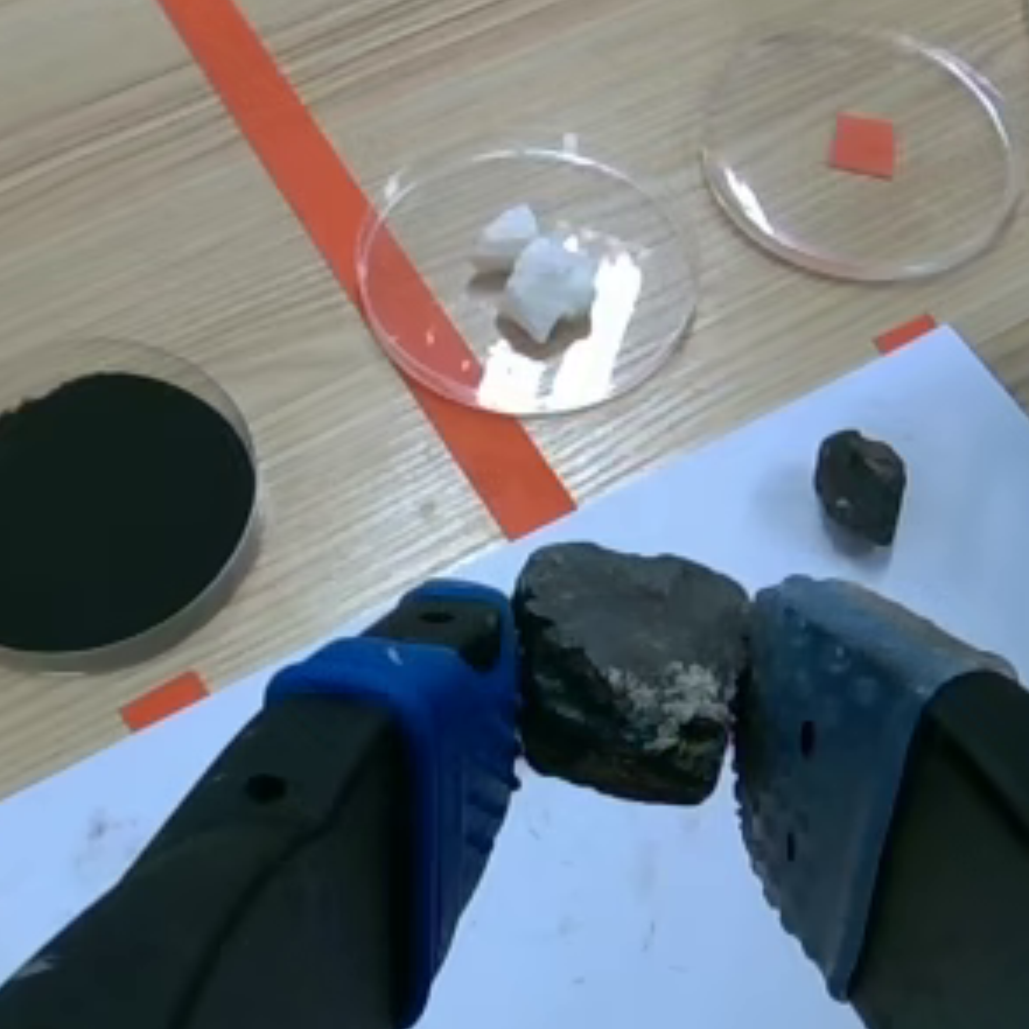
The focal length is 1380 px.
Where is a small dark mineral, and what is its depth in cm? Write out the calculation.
Location: (635, 638)
Edge pixels: (604, 792), (640, 556)
Span in the image = √((640 - 604)² + (792 - 556)²) = 239 px
Real span ≈ 2.5 cm
Distance from the camera = focal length × real span / span in the image = 1380 × 2.5 / 239 = 14.4 cm
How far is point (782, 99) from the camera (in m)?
0.408
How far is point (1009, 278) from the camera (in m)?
0.383
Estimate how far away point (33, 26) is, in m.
0.414
